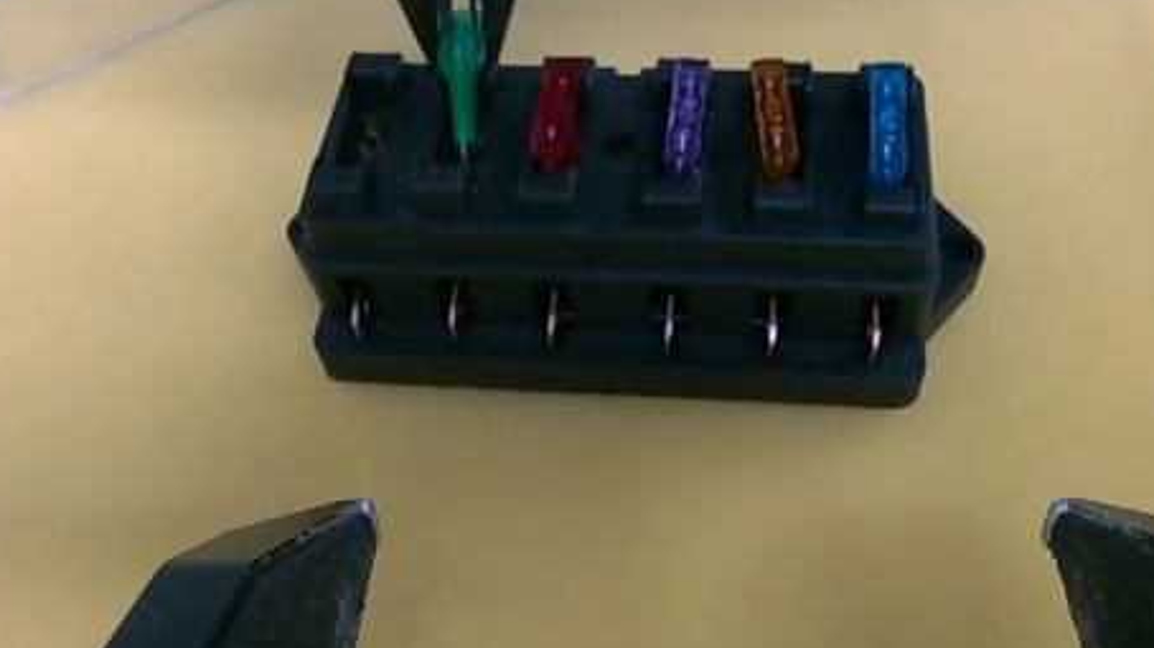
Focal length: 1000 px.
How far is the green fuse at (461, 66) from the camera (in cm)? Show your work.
True size ≈ 2.0 cm
Endpoints: (461, 11), (461, 153)
Apparent size = 153 − 11 = 142 px
Depth = focal length × true size ÷ apparent size = 1000 × 2.0 ÷ 142 = 14.1 cm
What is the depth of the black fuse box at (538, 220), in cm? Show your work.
True size ≈ 10.4 cm
Endpoints: (301, 209), (979, 242)
Apparent size = √((979 − 301)² + (242 − 209)²) = 679 px
Depth = focal length × true size ÷ apparent size = 1000 × 10.4 ÷ 679 = 15.3 cm
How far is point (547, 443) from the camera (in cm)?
15.8
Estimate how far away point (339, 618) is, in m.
0.09
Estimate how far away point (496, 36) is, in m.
0.14
